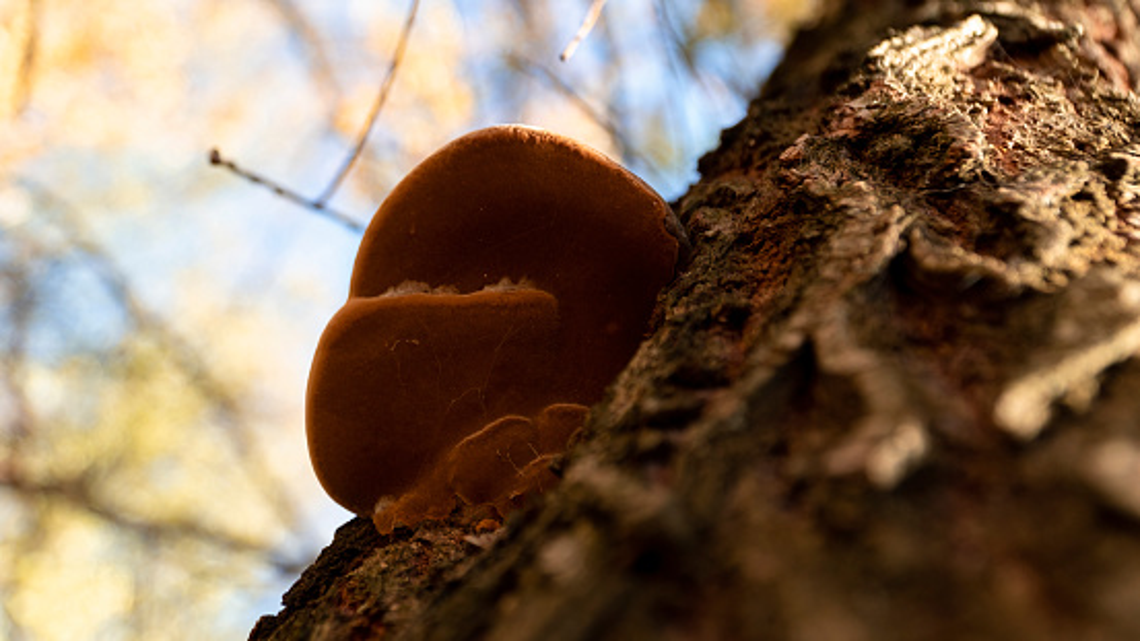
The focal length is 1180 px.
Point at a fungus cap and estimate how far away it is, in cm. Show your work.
Location: (481, 320)
Endpoints: (324, 485), (617, 167)
Size in pixels = √((617 - 324)² + (485 - 167)²) = 432 px
True size ≈ 12.4 cm
Distance from the camera = focal length × true size / size in pixels = 1180 × 12.4 / 432 = 33.9 cm
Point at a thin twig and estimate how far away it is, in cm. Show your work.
Location: (287, 192)
Endpoints: (211, 155), (363, 229)
Size in pixels = √((363 - 211)² + (229 - 155)²) = 169 px
True size ≈ 5.8 cm
Distance from the camera = focal length × true size / size in pixels = 1180 × 5.8 / 169 = 40.5 cm
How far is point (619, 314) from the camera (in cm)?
34.4
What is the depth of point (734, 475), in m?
0.224
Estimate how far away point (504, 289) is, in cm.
34.4
